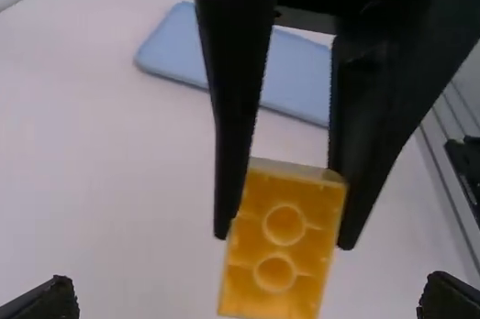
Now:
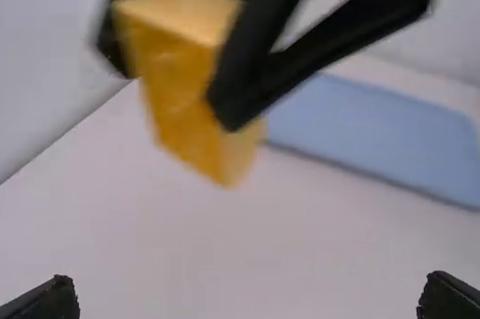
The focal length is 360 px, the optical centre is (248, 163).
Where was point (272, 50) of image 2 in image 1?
moved
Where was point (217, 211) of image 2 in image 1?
[104, 141]
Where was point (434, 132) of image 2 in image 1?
[329, 71]
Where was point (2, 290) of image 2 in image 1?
out of view
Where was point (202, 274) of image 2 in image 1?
[85, 201]
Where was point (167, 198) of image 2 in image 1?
[46, 129]
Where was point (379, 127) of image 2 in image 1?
[277, 65]
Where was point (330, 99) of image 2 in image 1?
hidden
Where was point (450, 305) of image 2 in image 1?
on the gripper
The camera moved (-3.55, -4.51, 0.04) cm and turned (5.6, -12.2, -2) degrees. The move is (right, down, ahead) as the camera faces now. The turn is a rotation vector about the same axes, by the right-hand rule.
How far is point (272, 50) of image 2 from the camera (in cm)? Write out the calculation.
Match in image 1: it moved, so can't triangulate
Depth by eye ≈ 7.6 cm
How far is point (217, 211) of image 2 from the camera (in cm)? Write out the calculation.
Match in image 1: (104, 141)
Lens distortion: small
With the camera's turn undone = (104, 141) rotated by (-5.6, 12.2, 2) degrees = (187, 173)
Disparity in y = 173 - 211 = -38 px
Pixels from centre = 173 - 163 = 10 px
Depth = (focal length × move down - pixels from centre × move ahead) / disparity = (360 × (-4.51) - 10 × 0.04) / (-38) = (-1623.6 - 0.4) / (-38) = -1624 / (-38) = 42.7 cm
